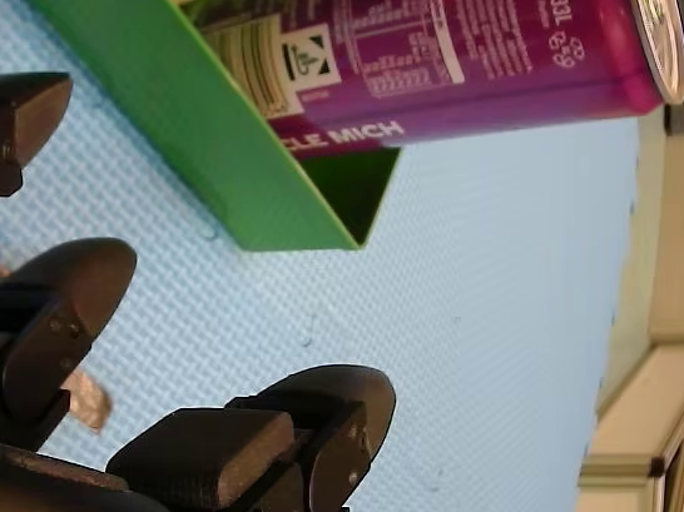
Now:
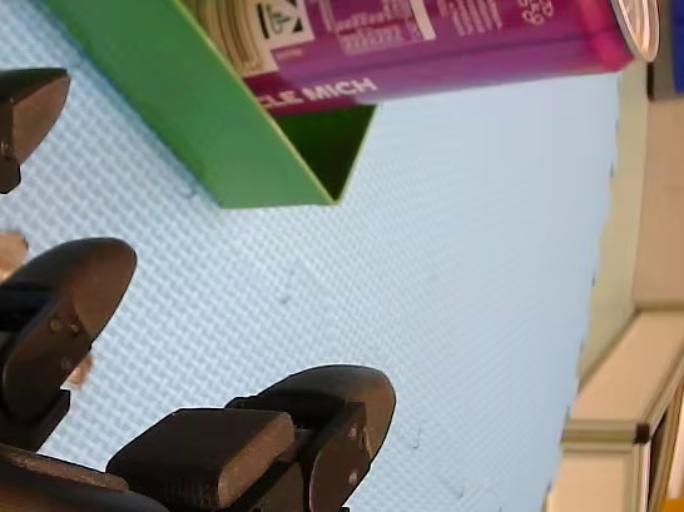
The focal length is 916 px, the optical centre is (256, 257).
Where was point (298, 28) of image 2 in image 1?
[325, 69]
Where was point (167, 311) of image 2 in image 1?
[188, 355]
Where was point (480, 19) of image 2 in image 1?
[510, 62]
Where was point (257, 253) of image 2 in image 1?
[280, 297]
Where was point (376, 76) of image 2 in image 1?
[403, 120]
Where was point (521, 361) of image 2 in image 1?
[541, 401]
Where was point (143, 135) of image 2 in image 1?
[165, 177]
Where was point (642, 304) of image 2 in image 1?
[658, 338]
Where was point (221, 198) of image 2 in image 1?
[243, 240]
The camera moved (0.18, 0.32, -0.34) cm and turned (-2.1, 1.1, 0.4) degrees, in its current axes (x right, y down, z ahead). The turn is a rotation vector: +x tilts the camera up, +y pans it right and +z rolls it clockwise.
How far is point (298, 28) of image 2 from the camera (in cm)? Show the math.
Match in image 1: (325, 69)
Lens distortion: too large to triangulate
Depth ≈ 21.5 cm
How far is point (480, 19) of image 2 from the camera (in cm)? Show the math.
Match in image 1: (510, 62)
Lens distortion: too large to triangulate
Depth ≈ 18.8 cm
